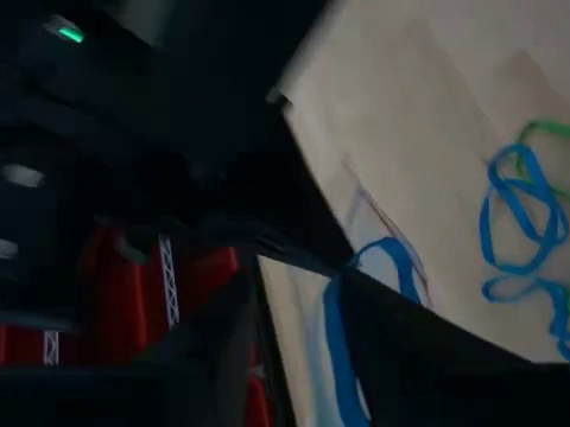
Estimate, in the real 3D scene, the distance from the point at [202, 179] to the point at [27, 127]. (in cm) Roughly is fine. Reply in plain English. Answer: Looks like 6 cm.
How far do you reckon the point at [467, 262] is from the point at [439, 308]? (in cm) Roughly is fine. Reply in plain English. Answer: It comes to 5 cm.
Need to know the nearer one: the point at [202, 179] or the point at [96, 335]. Reply in plain English. Answer: The closer one is the point at [202, 179].
Find the distance between the point at [27, 127] and the camera. (in cm) Roughly is fine. Reply in plain English. Answer: Its depth is about 12 cm.
I want to know how far the point at [90, 82] is from the camera. (in cm) Roughly is fine. Reply in plain English. Answer: About 12 cm.
How far away does the point at [439, 308] sit from the point where this was shot? (in cm) Roughly is fine. Reply in plain English. Answer: Close to 32 cm.
Find the depth of the point at [372, 127]. (in cm) Roughly is fine. Reply in plain English. Answer: Somewhere near 39 cm.
At what distance from the camera does the point at [467, 262] appear? (in cm) Roughly is fine. Reply in plain English. Answer: Roughly 30 cm from the viewpoint.
